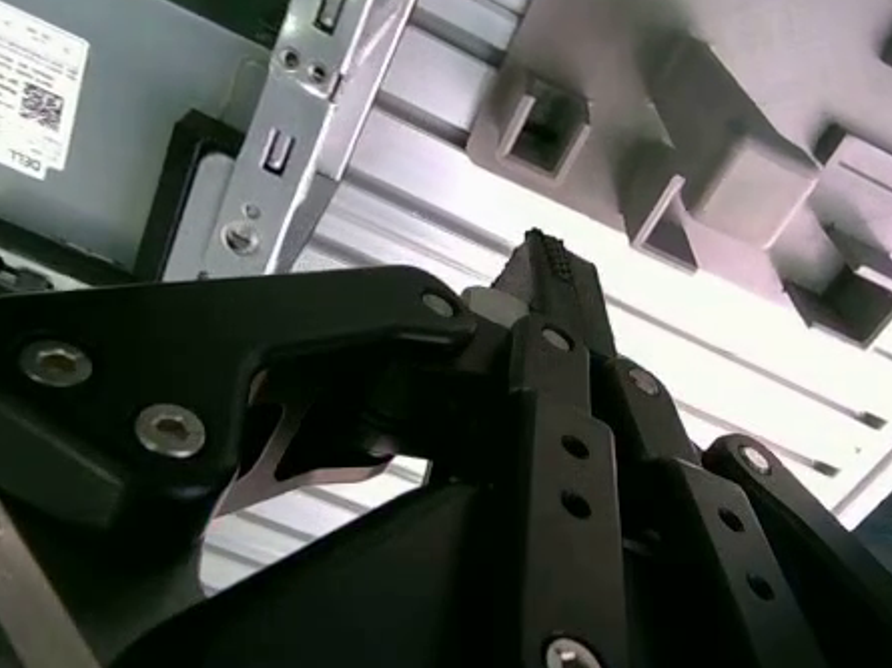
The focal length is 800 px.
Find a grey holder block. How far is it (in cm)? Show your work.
Pixel: (864, 297)
Opposite edges: (822, 328), (878, 249)
Span in pixels = √((878 - 822)² + (328 - 249)²) = 97 px
Real span ≈ 4.3 cm
Distance from the camera = focal length × real span / span in pixels = 800 × 4.3 / 97 = 35.5 cm
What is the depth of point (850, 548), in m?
0.111
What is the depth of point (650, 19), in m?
0.327
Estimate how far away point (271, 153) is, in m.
0.193
